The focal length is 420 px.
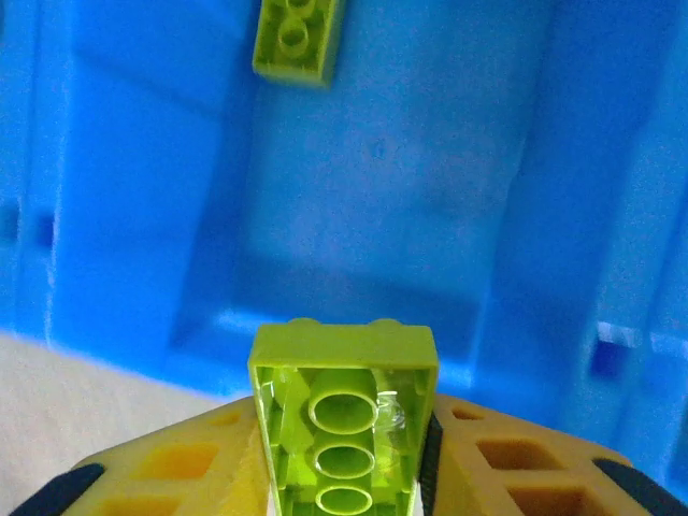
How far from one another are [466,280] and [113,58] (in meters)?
0.162

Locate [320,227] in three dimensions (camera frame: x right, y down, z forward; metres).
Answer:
(-0.009, -0.016, 0.210)

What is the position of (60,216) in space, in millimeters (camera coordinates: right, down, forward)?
(-74, -11, 112)

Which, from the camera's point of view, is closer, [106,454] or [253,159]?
[106,454]

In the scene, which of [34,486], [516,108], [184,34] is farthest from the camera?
[34,486]

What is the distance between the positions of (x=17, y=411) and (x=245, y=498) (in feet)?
0.917

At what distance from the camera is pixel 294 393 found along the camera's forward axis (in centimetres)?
7.7

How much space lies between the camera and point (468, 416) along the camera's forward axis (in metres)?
0.080

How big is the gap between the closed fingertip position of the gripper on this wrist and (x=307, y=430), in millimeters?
14

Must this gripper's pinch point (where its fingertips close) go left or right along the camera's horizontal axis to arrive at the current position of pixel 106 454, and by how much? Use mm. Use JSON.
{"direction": "left", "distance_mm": 38}

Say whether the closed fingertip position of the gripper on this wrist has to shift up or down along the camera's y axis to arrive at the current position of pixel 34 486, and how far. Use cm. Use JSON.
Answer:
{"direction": "down", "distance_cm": 11.0}

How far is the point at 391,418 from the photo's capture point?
7.9 cm

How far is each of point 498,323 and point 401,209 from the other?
6.8 centimetres

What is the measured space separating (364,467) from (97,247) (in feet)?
0.320

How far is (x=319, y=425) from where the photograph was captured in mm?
76

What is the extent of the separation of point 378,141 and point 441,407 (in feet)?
0.478

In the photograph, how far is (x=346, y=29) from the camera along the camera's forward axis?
0.197 meters

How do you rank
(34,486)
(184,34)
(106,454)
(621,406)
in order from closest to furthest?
(106,454), (621,406), (184,34), (34,486)

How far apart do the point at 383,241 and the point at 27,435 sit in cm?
25.7

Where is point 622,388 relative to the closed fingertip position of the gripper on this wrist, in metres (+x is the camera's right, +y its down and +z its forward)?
(0.064, -0.005, 0.004)

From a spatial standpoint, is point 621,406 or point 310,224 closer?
point 621,406

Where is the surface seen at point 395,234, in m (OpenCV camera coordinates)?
(0.027, -0.012, 0.204)

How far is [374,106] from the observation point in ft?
0.652

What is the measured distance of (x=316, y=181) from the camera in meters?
0.208

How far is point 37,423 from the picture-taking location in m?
0.263

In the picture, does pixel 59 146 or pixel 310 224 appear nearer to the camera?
pixel 59 146

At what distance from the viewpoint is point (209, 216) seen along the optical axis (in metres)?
0.183
